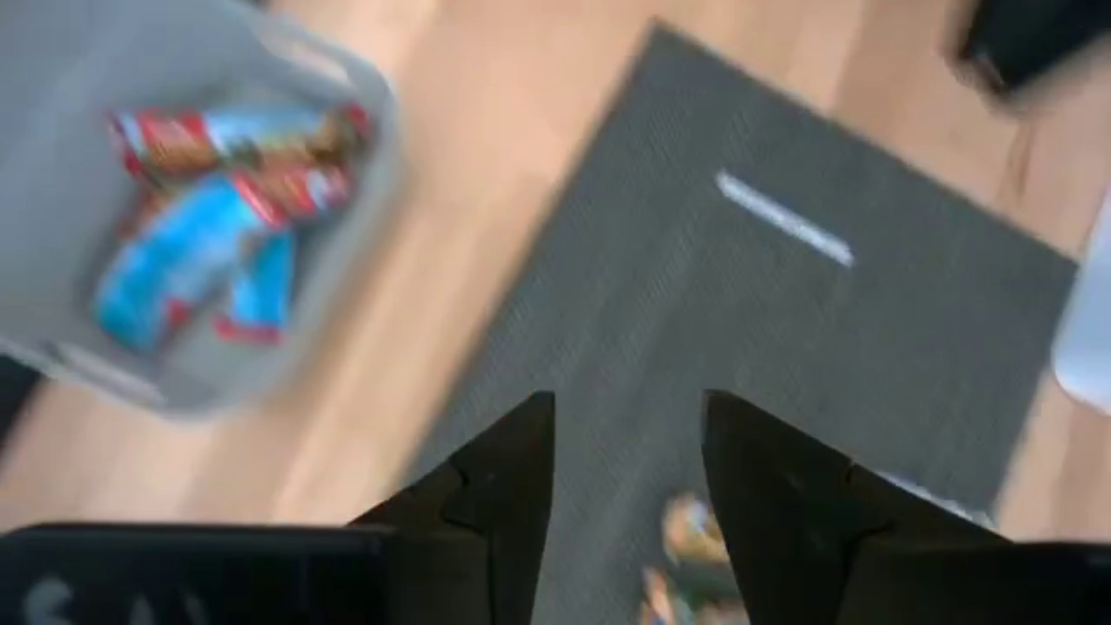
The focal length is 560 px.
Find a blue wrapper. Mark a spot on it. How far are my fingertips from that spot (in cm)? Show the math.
Where the fingertips would meet: at (612, 416), depth ≈ 11.0 cm
Blue wrapper: at (252, 322), depth ≈ 30.4 cm
Forward = object depth − fingertip depth = 30.4 − 11.0 = 19.4 cm
Right of the fingertips ≈ -17.8 cm
Down from the fingertips ≈ -1.7 cm
Total distance = √(forward² + right² + down²) = √(19.4² + (-17.8)² + (-1.7)²) = 26.4 cm
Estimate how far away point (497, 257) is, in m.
0.36
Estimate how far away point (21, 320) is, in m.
0.26
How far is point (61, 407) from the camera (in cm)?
30.8
